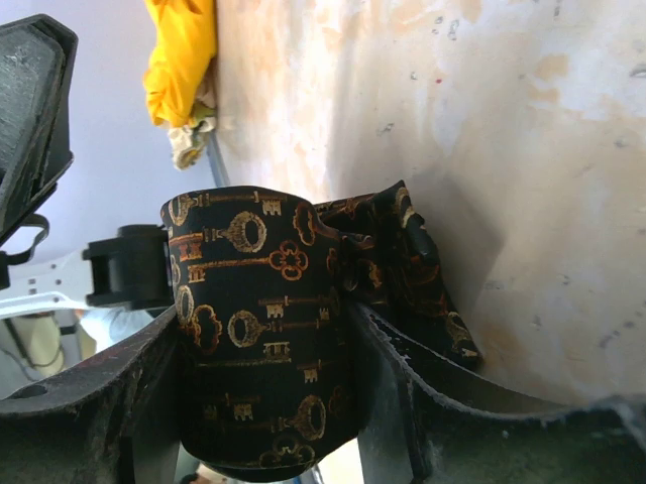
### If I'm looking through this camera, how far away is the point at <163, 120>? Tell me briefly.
Depth: 61.1 cm.

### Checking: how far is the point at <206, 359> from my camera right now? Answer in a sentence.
It's roughly 10.4 cm from the lens.

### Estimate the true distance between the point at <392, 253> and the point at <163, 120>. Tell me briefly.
57.4 cm or so.

